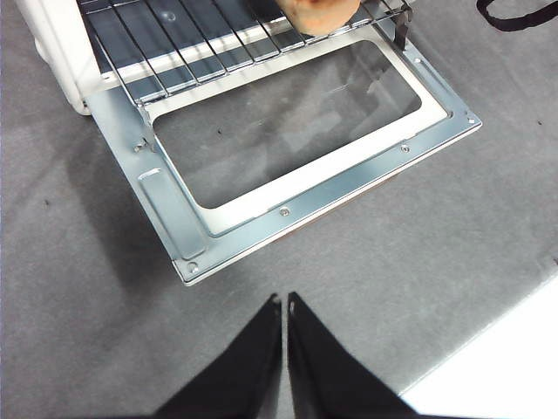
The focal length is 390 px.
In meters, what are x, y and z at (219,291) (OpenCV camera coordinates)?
(-0.050, 0.061, 0.297)

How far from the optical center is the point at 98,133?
0.331 m

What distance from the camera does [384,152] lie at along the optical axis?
32.7 centimetres

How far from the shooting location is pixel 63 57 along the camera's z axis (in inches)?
9.94

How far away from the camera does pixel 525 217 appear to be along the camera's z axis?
375 millimetres

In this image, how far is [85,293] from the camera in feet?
0.916

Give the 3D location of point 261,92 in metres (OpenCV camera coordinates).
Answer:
(-0.023, -0.112, 0.377)

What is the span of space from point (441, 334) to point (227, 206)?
195 mm

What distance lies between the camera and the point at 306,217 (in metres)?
0.288

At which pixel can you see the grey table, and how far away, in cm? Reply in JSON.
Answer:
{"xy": [418, 263], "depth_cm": 33.6}

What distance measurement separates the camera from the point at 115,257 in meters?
0.293

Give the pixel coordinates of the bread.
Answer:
(318, 11)

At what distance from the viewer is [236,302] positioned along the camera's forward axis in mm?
296

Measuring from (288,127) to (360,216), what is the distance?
0.107m

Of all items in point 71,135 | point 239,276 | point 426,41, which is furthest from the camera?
point 426,41

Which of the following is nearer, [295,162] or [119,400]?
[119,400]

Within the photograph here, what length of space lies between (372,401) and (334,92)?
362 mm

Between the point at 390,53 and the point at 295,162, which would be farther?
the point at 390,53

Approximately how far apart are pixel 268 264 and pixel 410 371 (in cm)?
13.3
